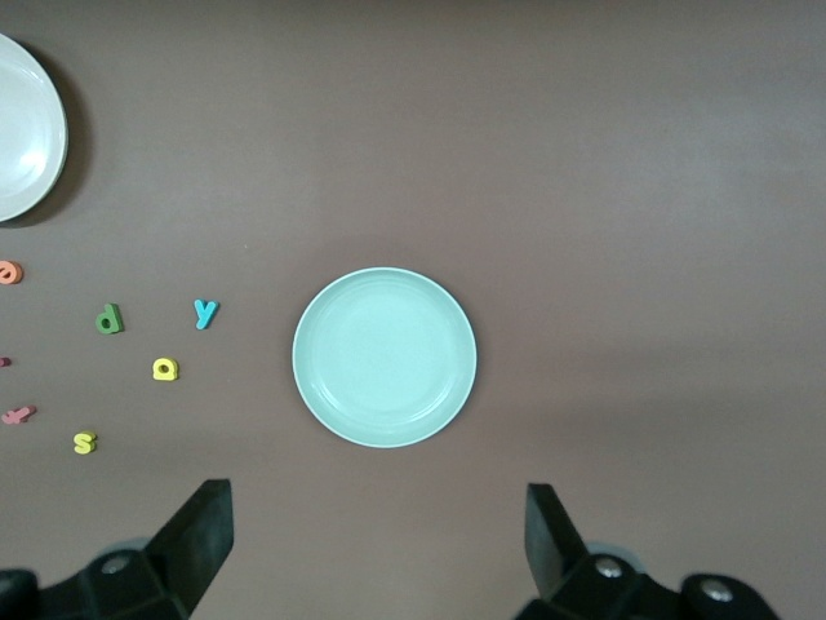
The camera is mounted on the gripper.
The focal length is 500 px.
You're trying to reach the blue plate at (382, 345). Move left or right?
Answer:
left
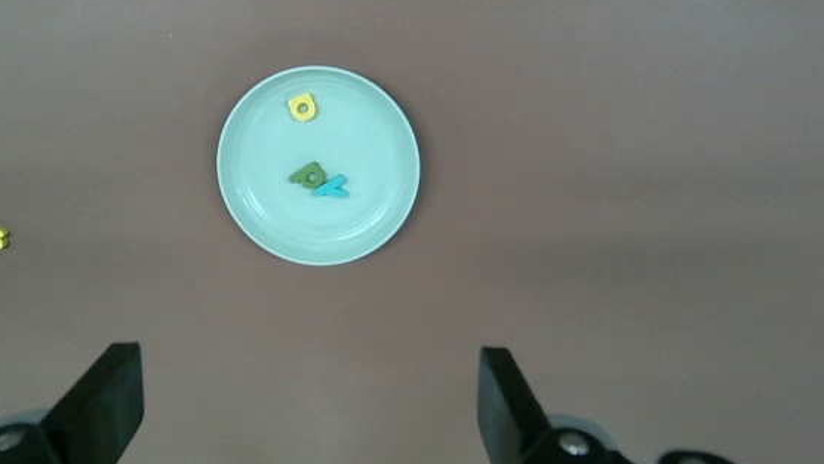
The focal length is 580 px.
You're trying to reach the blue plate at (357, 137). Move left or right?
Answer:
right
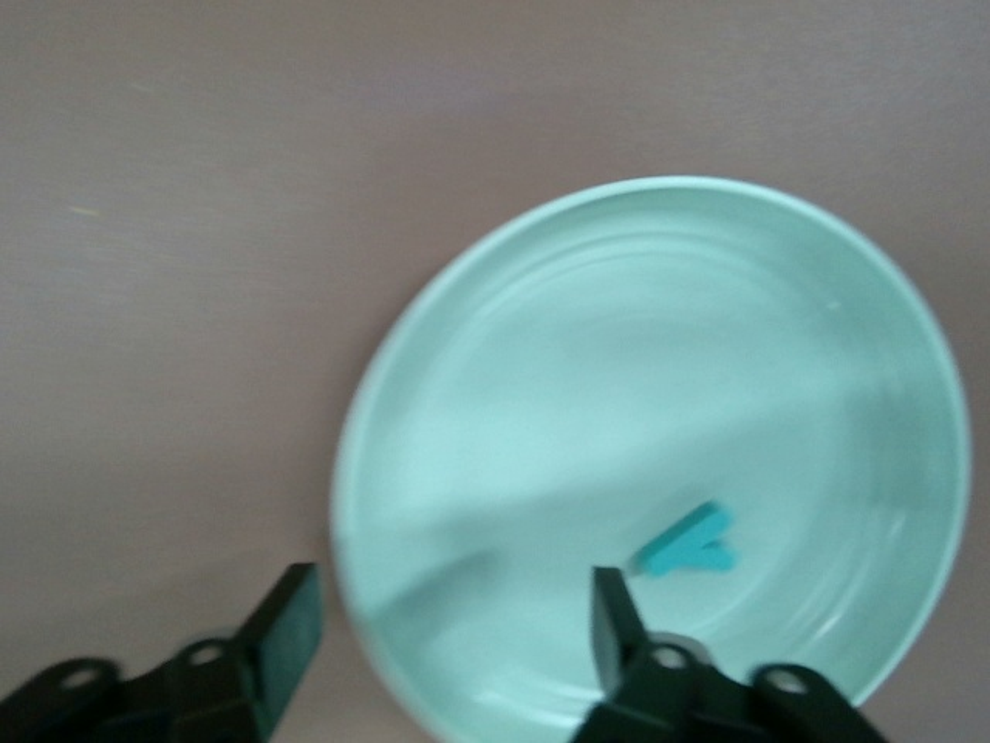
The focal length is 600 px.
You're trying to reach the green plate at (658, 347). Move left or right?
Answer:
right
